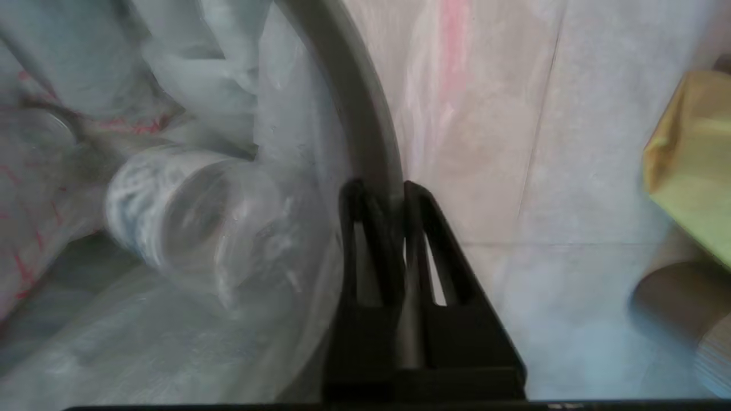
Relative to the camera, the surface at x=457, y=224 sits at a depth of 0.441 meters.
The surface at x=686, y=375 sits 0.626 meters from the camera.
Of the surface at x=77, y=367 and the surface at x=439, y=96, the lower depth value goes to the surface at x=77, y=367.
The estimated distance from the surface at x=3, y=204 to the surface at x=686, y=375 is 0.912 meters.
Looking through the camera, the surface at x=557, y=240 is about 0.474 meters away.
